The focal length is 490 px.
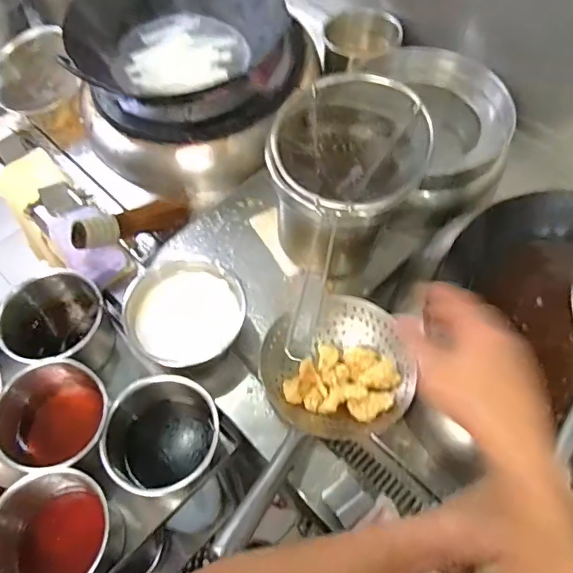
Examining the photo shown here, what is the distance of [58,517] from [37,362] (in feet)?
0.711

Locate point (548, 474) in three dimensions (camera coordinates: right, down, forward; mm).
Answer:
(163, 118, 314)

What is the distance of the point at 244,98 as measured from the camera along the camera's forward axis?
3.262 feet

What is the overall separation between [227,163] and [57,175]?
34.7 cm

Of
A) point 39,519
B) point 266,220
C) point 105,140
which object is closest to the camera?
point 39,519

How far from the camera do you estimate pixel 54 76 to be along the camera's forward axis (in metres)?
1.131

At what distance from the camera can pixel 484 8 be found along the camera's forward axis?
3.317 ft

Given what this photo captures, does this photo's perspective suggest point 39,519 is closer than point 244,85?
Yes

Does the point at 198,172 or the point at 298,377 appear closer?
the point at 298,377

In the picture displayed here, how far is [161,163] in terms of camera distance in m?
1.036

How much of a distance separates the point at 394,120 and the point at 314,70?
344 mm

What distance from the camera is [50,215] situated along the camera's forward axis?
92.4cm

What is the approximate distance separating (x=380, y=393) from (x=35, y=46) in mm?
1057

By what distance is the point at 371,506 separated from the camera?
2.132 ft

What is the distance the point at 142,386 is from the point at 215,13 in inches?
32.37

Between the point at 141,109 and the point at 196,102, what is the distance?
10.7 centimetres

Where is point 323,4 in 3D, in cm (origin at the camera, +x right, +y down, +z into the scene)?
(10.2, -78.8, 143.1)

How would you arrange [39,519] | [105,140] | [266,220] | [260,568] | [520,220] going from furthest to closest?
[105,140]
[266,220]
[520,220]
[39,519]
[260,568]

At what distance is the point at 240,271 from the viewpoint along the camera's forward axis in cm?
89.0

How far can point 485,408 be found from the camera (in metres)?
0.340

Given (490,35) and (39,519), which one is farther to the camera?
(490,35)

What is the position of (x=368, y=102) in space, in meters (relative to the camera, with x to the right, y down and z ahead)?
(0.127, -0.288, 0.799)

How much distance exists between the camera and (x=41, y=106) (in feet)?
3.763
